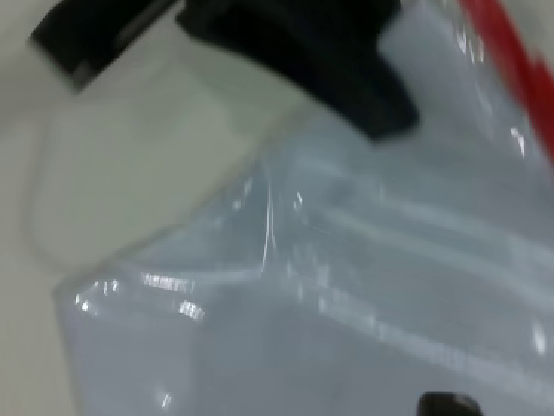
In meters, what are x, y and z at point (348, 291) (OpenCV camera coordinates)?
(0.025, 0.030, 0.317)

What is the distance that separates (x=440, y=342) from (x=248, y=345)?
6.7 cm

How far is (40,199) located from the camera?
390mm

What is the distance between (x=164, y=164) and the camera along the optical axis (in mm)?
377

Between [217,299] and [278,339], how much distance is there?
2.8 cm

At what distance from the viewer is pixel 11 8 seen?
1.486ft

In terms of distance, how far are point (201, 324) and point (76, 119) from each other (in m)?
0.13

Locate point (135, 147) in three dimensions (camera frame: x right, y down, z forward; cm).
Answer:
(-6.0, -2.6, 38.6)

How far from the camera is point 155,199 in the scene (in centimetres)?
37.1

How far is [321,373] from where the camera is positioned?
0.31 m

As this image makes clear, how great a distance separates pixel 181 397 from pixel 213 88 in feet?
0.44

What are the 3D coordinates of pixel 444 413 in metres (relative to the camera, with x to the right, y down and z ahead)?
(0.021, 0.026, 0.116)

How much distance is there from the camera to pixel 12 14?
0.45 metres

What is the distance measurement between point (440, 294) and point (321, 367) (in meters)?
0.05

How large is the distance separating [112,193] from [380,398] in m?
0.15

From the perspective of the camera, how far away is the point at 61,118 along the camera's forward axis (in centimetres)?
41.0

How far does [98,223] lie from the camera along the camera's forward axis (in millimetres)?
375

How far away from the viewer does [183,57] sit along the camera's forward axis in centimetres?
39.9
